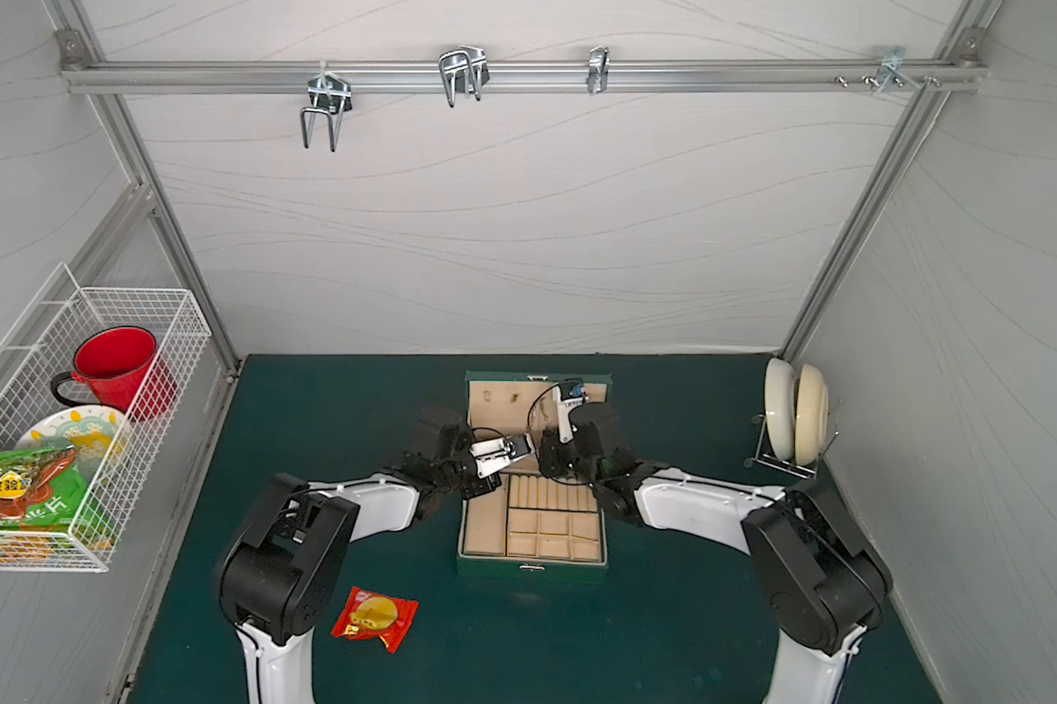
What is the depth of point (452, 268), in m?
1.103
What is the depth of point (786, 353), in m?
1.253
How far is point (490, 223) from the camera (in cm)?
103.5
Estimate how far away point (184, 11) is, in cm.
78.6
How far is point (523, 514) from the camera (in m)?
0.954
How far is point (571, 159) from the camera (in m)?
0.944
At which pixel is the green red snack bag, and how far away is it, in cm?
(44, 486), 55.4 cm
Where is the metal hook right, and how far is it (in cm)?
(893, 65), 78.0 cm
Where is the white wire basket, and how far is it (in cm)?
(47, 460), 56.5 cm
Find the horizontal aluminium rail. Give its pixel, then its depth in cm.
(75, 75), 78.1 cm
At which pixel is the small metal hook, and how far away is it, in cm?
(598, 69), 80.2 cm
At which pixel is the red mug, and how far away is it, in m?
(121, 362), 0.683 m
